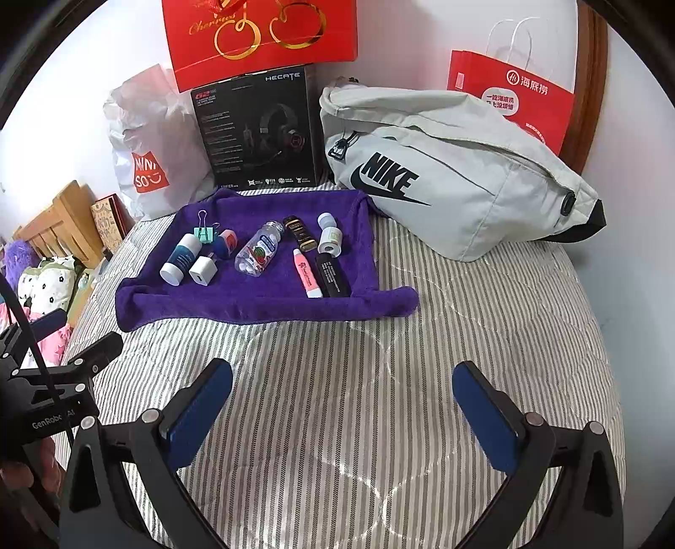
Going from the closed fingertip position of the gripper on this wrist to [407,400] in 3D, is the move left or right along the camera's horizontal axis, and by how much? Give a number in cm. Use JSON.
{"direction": "right", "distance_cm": 6.0}

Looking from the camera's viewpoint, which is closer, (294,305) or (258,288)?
(294,305)

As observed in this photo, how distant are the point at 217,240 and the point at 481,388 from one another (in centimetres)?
34.8

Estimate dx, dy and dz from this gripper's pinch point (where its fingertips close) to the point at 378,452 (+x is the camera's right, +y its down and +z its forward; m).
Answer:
(0.031, 0.112, 0.069)

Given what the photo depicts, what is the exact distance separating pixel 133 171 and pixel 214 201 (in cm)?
20.4

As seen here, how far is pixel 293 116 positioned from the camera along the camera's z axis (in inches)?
13.89

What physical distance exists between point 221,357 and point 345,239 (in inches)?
8.74

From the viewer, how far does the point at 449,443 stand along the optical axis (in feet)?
0.645

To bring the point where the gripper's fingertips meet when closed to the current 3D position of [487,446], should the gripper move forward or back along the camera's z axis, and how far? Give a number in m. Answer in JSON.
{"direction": "back", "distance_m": 0.060}

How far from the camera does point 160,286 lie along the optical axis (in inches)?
12.47

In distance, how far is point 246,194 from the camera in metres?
0.470

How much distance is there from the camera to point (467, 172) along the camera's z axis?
25.1cm

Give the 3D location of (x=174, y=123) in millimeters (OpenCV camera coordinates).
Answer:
(-298, -288, 318)

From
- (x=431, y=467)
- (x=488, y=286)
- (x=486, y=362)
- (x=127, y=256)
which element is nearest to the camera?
(x=431, y=467)

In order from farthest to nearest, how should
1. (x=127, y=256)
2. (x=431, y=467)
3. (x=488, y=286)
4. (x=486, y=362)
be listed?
(x=127, y=256), (x=488, y=286), (x=486, y=362), (x=431, y=467)

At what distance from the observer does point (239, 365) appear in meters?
0.256

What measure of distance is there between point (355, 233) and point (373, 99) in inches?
7.75

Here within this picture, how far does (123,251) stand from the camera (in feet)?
1.296

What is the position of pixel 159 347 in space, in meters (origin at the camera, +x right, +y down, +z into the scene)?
(-0.237, 0.077, 0.268)

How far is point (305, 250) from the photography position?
13.63 inches

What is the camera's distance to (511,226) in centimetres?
25.8

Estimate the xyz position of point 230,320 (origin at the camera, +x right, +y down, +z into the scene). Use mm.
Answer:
(-131, 39, 282)

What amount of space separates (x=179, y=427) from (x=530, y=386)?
31.3 cm

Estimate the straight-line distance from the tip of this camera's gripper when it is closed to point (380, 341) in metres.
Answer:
0.147

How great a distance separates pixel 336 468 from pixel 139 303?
12.48 inches

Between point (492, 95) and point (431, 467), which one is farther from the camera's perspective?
point (492, 95)
